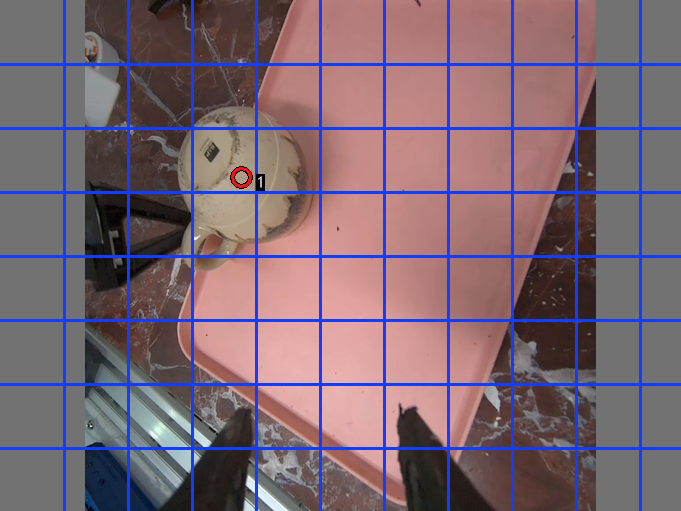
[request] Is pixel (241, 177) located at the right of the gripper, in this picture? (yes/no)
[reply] No
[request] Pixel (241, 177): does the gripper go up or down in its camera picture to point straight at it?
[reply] Up
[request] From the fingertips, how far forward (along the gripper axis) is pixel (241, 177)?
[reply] 5.4 inches
